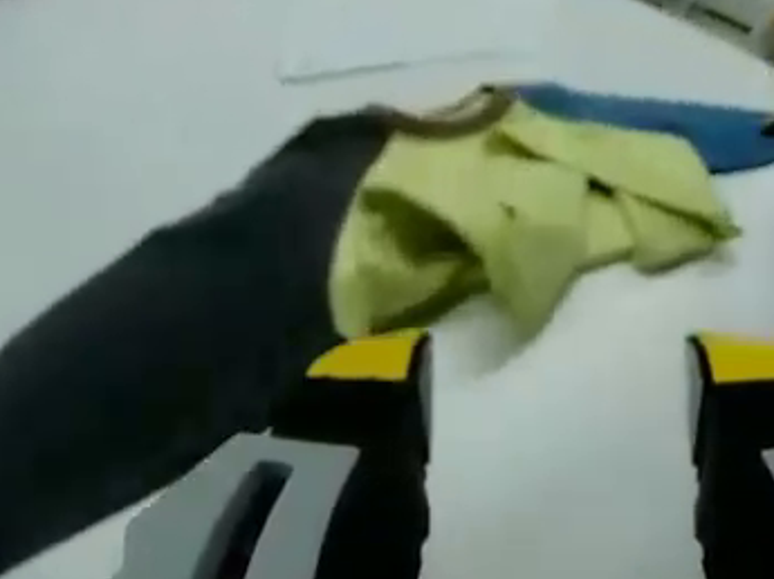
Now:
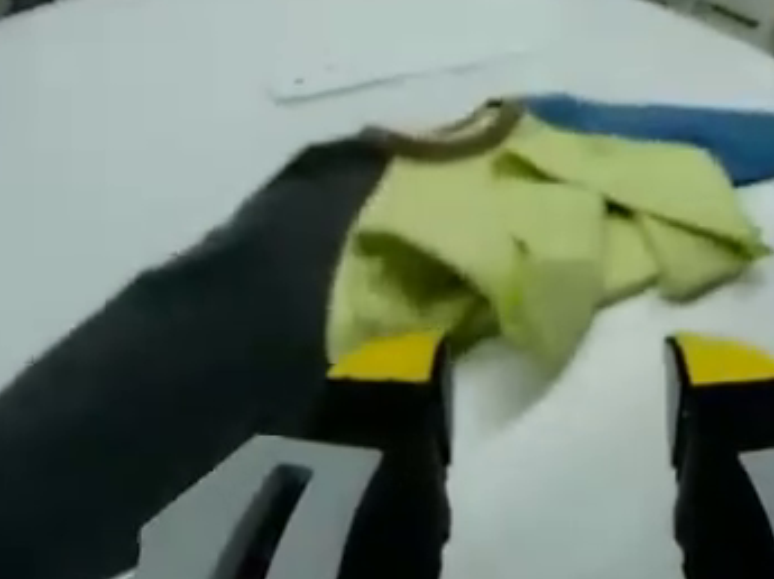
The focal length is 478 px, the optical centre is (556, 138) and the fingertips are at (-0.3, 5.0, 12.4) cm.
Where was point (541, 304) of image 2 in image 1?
[528, 267]
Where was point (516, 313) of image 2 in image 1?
[503, 273]
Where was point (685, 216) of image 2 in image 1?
[662, 196]
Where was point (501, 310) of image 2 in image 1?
[490, 270]
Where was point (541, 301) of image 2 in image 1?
[528, 265]
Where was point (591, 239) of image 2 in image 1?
[574, 212]
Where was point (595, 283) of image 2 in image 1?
[577, 251]
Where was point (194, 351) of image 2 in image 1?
[201, 301]
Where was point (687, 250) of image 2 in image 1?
[662, 226]
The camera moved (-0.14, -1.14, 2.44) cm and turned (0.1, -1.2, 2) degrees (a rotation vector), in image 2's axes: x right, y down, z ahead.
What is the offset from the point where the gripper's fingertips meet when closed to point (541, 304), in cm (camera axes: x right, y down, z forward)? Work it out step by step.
Match in image 1: (528, 267)
Lens distortion: too large to triangulate
Depth ≈ 19.7 cm
Right of the camera ≈ -0.6 cm
Down from the camera ≈ 7.1 cm
From the fingertips = (right, down, depth) − fingertips = (-0.6, 7.1, 19.7) − (-0.3, 5.0, 12.4) = (-0.3, 2.1, 7.3) cm
If I closed now, would that point be between the fingertips? no
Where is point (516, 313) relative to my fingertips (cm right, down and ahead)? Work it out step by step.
Match in image 1: (503, 273)
Lens distortion: too large to triangulate
Depth ≈ 18.8 cm
Right of the camera ≈ -1.6 cm
Down from the camera ≈ 7.2 cm
From the fingertips = (right, down, depth) − fingertips = (-1.6, 7.2, 18.8) − (-0.3, 5.0, 12.4) = (-1.3, 2.2, 6.4) cm
If I closed now, would that point be between the fingertips? no
